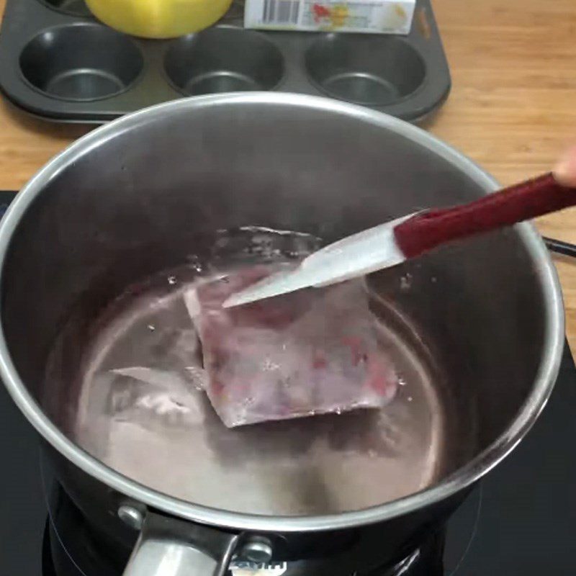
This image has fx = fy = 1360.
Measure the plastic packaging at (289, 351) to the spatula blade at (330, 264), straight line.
~6.5 cm
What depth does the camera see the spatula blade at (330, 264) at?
~50.0 cm
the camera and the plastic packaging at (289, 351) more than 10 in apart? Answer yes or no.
Yes
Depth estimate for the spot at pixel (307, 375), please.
~54.5 cm
